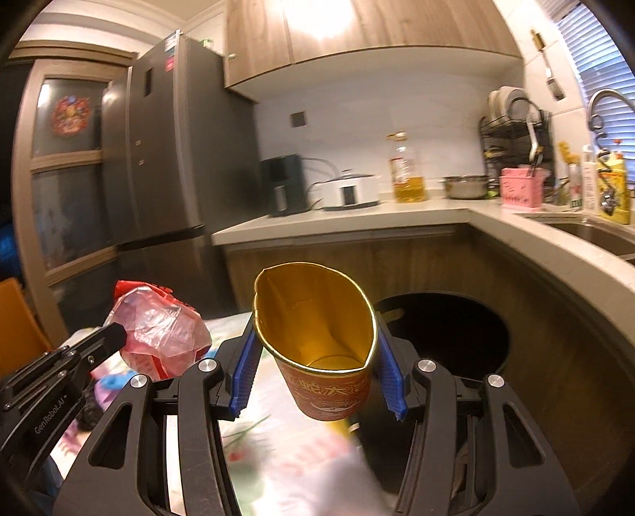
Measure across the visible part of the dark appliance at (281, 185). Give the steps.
True size: about 21.1 cm
Endpoints: (264, 189), (305, 182)
Size in pixels = sqrt((305 - 264)^2 + (189 - 182)^2) = 42 px
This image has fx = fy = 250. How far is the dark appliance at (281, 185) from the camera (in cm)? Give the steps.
Depth = focal length * true size / size in pixels = 250 * 21.1 / 42 = 125.6 cm
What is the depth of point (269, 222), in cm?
100.0
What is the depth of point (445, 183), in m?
1.031
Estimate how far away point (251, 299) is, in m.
1.034
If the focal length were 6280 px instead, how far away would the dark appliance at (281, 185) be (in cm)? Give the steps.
Depth = focal length * true size / size in pixels = 6280 * 21.1 / 42 = 3155.0 cm
